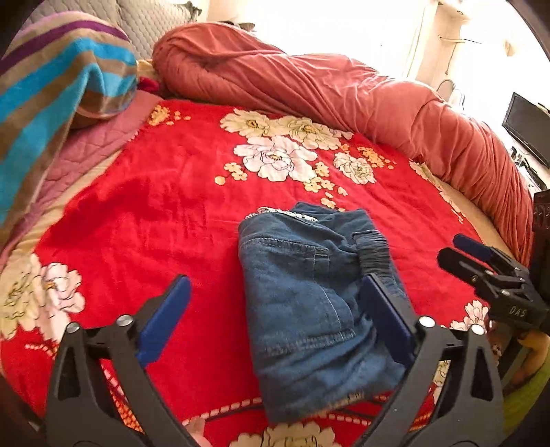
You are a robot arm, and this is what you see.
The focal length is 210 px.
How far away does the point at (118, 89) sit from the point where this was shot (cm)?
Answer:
31.0cm
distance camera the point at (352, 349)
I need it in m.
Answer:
0.122m
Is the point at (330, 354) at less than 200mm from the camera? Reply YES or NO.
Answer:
YES
